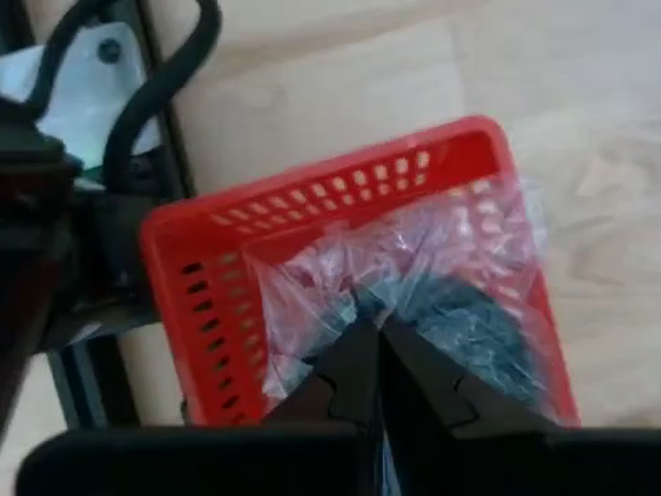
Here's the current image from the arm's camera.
Seen from the camera, pixel (497, 357) lies at a depth of 11.5 cm.
The 3D distance between the bagged grey packet near (466, 310) and pixel (42, 164) comes to 10.2 cm.
The camera's distance to the bagged grey packet near (466, 310) comes out to 12.1 cm.
Pixel (336, 29) and pixel (142, 367) sit about 17.5 cm from each other.
For pixel (142, 367) versus pixel (361, 411), the deeper object is pixel (142, 367).
